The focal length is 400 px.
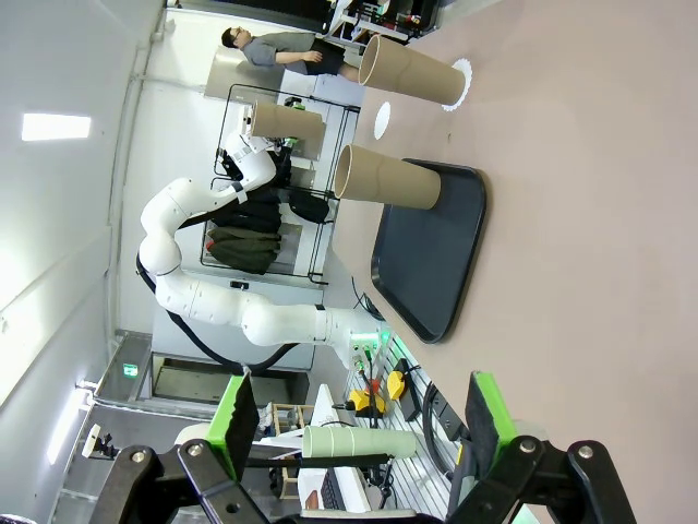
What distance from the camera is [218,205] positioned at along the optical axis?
1084 millimetres

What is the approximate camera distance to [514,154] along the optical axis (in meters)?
0.450

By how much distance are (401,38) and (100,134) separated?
2746 mm

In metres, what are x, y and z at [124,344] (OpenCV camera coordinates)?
(-2.854, 0.876, 4.408)

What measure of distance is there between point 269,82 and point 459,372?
13.583 feet

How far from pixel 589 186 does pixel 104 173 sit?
13.055ft

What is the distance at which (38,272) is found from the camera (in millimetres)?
2196

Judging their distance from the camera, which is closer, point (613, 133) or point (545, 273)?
point (613, 133)

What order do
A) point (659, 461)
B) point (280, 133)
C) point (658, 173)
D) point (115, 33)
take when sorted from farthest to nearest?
1. point (115, 33)
2. point (280, 133)
3. point (658, 173)
4. point (659, 461)

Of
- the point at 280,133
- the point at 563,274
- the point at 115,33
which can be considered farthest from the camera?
the point at 115,33

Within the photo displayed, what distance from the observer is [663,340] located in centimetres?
23.7

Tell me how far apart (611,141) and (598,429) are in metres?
0.266

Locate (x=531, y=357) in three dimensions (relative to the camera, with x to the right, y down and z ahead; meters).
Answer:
(0.192, 0.087, 0.383)

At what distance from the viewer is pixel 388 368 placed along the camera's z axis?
1045 millimetres

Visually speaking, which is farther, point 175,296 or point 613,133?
point 175,296

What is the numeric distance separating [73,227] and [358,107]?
3.133 meters

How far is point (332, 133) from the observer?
13.844 ft

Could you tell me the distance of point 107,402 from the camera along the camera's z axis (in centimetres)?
321.8

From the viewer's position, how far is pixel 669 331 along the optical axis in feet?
0.767

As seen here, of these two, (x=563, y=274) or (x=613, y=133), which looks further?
(x=563, y=274)

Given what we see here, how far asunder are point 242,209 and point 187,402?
284.1 cm

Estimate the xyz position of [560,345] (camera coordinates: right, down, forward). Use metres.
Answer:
(0.206, 0.069, 0.348)

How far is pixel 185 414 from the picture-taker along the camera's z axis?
3.532 m
